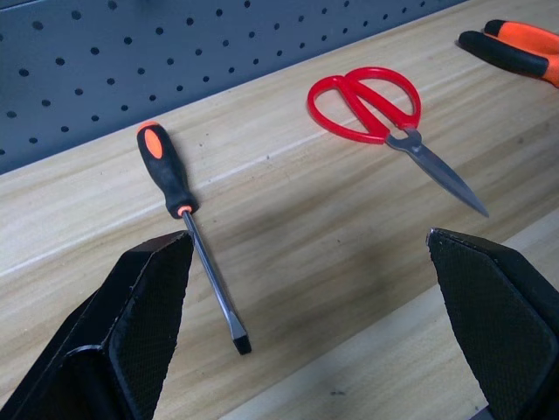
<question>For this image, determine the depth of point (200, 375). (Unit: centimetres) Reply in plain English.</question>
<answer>The depth is 17.4 cm.</answer>
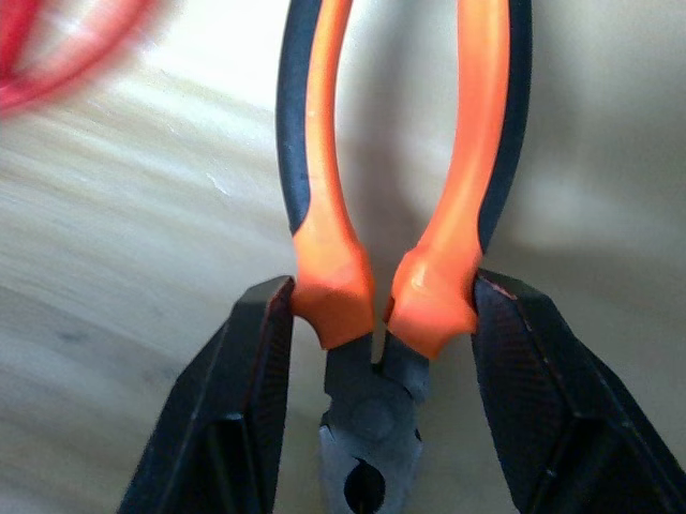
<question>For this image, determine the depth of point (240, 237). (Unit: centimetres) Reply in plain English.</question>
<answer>The depth is 12.5 cm.</answer>
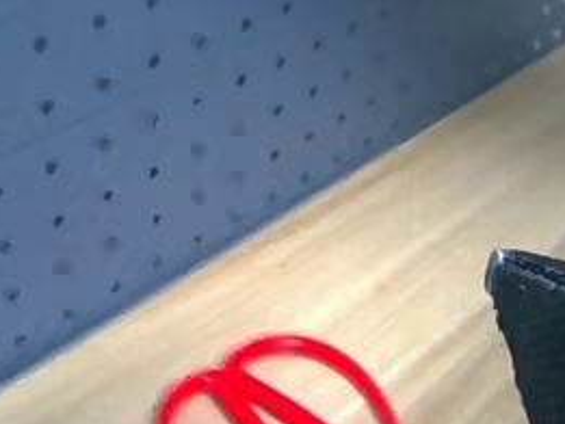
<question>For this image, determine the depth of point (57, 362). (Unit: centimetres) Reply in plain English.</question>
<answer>The depth is 34.7 cm.</answer>
